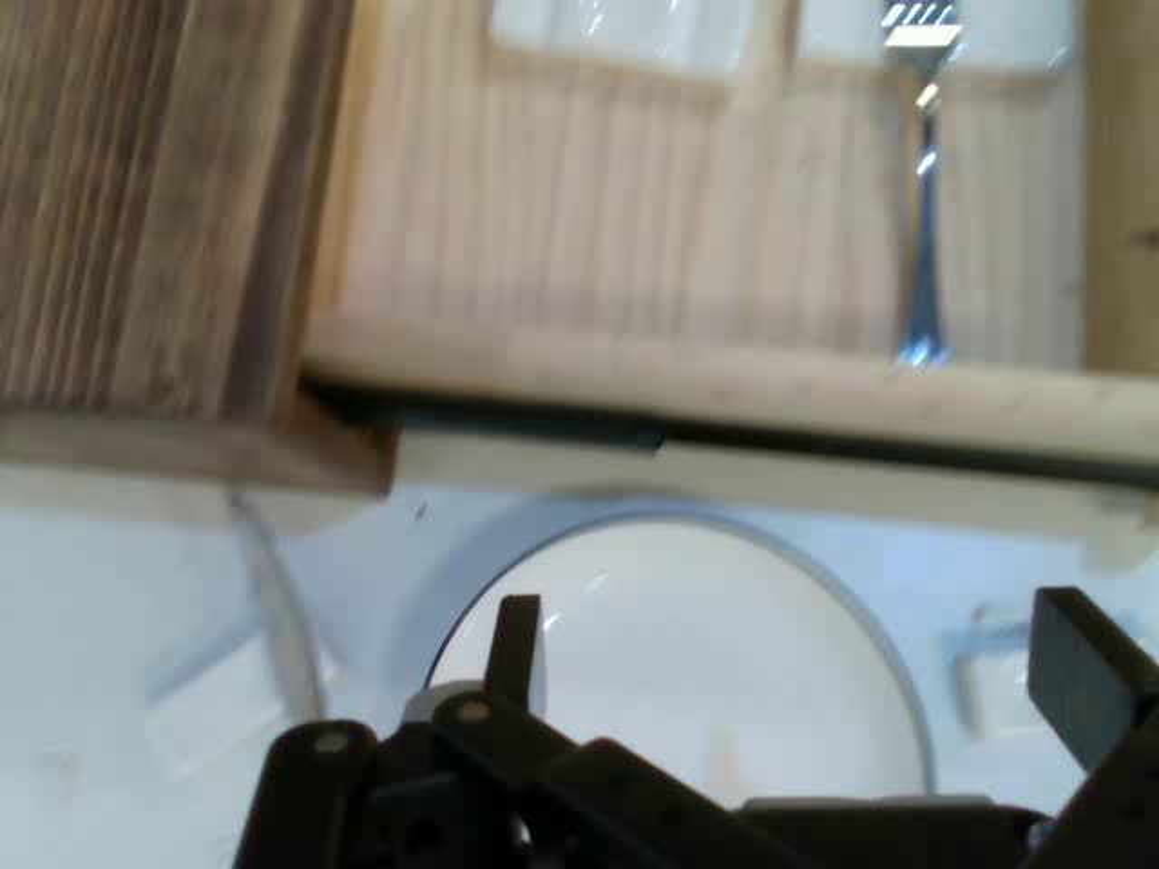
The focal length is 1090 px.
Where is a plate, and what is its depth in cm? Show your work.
Position in the image: (707, 650)
Endpoints: (505, 573), (925, 747)
Apparent size = sqrt((925 - 505)^2 + (747 - 573)^2) = 455 px
Physical size ≈ 16.6 cm
Distance from the camera = focal length * physical size / apparent size = 1090 * 16.6 / 455 = 39.8 cm
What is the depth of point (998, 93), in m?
0.44
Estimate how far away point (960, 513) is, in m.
0.42
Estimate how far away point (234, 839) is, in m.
0.42
